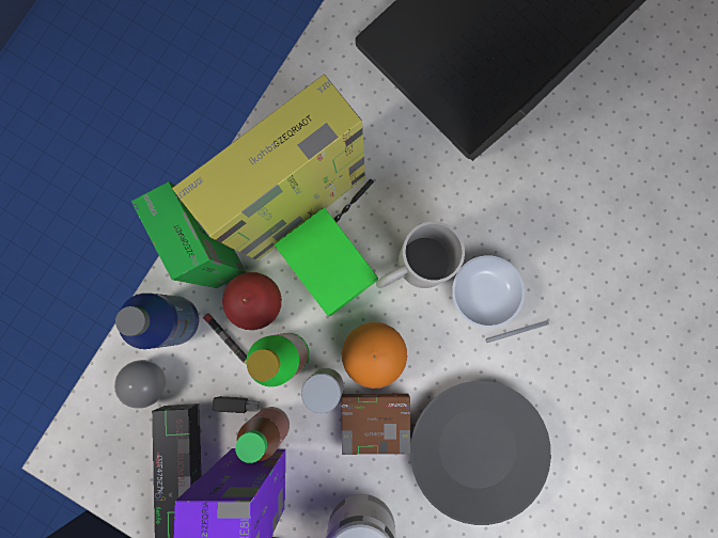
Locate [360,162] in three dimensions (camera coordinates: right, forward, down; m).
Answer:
(0.002, 0.639, -0.121)

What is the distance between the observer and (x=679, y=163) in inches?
28.15

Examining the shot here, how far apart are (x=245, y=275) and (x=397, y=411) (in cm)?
24.2

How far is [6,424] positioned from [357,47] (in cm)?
126.7

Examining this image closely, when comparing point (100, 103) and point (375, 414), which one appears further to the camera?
point (100, 103)

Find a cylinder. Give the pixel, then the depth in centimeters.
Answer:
[323,391], 63.3 centimeters

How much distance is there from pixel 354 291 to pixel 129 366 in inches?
10.81

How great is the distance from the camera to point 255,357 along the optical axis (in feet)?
1.785

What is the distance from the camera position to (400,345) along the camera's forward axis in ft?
2.120

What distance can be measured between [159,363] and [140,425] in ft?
0.257

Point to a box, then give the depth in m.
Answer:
(234, 500), 0.501 m

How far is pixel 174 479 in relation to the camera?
0.656 metres

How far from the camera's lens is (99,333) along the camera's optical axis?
4.630ft

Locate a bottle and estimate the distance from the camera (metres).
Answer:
(277, 359), 0.545 metres

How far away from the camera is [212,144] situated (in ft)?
4.744

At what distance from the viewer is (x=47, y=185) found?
144.7 centimetres

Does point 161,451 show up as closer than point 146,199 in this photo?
No

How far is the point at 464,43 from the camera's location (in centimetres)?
72.2

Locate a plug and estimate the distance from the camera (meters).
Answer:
(234, 405), 0.690 meters

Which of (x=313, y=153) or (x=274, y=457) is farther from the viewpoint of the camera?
(x=274, y=457)

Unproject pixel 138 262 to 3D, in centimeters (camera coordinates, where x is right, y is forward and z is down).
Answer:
(-54.8, 142.4, -1.7)
